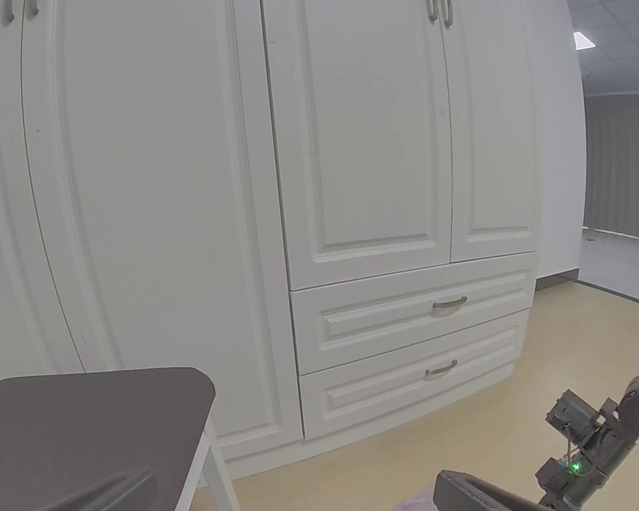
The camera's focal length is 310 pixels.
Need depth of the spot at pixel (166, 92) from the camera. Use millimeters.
approximately 433 millimeters
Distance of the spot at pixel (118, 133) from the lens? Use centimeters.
approximately 41.3 centimeters
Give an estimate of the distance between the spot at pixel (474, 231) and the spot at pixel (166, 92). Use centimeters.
approximately 70.4 centimeters
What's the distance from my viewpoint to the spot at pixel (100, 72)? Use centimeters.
approximately 38.6 centimeters
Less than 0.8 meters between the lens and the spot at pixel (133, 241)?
yes
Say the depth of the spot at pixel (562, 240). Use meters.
approximately 1.786 meters
